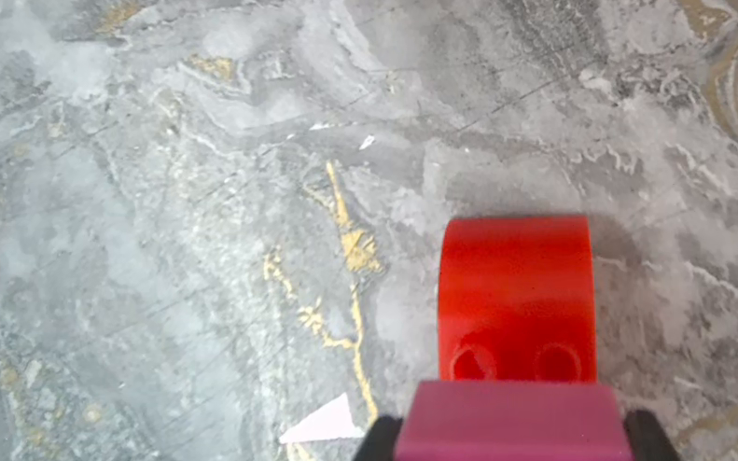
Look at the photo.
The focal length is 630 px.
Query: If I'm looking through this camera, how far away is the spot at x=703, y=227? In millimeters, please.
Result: Its depth is about 131 millimeters.
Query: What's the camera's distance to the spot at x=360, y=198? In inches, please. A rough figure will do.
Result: The spot at x=360, y=198 sits about 6 inches away.
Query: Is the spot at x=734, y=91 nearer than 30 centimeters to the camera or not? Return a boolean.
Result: True
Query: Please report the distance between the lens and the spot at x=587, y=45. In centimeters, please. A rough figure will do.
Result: 13 centimeters or so.
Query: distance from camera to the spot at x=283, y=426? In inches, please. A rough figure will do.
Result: The camera is 7 inches from the spot at x=283, y=426.
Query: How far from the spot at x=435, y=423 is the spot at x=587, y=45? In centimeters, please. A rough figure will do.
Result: Estimated: 9 centimeters.
